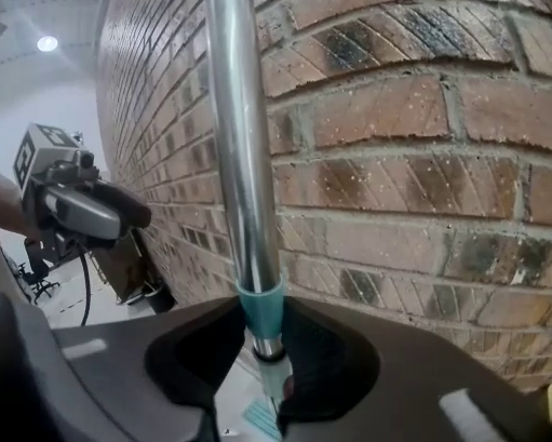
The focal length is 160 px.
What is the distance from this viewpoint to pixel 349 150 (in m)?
0.131

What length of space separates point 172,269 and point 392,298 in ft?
3.264

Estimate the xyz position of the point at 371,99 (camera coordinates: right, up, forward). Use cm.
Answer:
(7.7, 9.5, 10.3)

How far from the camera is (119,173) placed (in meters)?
1.134

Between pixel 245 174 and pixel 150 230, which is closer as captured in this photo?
pixel 245 174

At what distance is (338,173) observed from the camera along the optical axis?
0.144m

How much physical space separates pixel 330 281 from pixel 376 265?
0.064 metres

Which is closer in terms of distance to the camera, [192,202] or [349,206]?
[349,206]

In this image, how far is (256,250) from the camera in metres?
0.075

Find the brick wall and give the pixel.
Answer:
(439,121)

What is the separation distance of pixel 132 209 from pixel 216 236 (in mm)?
193

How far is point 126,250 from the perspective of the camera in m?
1.145

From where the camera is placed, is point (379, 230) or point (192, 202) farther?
point (192, 202)

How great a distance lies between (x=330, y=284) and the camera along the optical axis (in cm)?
19.9

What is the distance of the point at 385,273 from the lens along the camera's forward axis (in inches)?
5.96

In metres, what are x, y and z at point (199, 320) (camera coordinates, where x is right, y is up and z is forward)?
(-0.033, -0.044, 0.062)

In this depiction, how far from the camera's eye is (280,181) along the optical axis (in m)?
0.185

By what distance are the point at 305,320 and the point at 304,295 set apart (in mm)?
175
